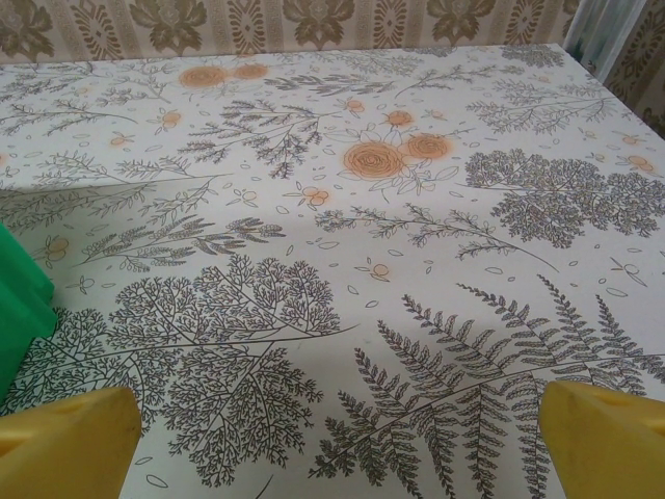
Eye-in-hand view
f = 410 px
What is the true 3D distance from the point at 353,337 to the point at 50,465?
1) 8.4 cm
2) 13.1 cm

2

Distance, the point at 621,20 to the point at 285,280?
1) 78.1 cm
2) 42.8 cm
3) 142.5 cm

2

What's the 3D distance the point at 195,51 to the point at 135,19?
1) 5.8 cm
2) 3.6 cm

1

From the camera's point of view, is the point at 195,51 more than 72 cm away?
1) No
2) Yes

1

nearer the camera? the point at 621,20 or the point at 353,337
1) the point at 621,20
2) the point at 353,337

2

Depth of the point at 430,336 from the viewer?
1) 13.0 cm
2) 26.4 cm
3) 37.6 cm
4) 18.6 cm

4

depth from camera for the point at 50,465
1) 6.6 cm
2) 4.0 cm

1

